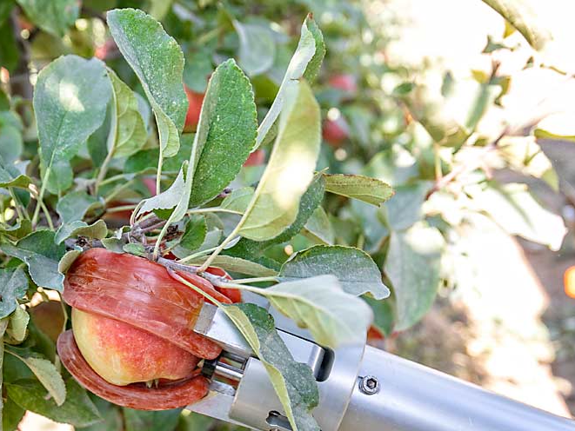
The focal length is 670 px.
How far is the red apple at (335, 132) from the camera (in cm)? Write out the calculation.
Edges: (335, 119), (335, 147)
Real size ≈ 4.9 cm
Apparent size = 147 - 119 = 28 px
Distance = focal length × real size / apparent size = 670 × 4.9 / 28 = 117.3 cm
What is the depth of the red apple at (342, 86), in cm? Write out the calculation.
Edges: (328, 84), (357, 84)
Real size ≈ 5.8 cm
Apparent size = 357 - 328 = 29 px
Distance = focal length × real size / apparent size = 670 × 5.8 / 29 = 134.0 cm
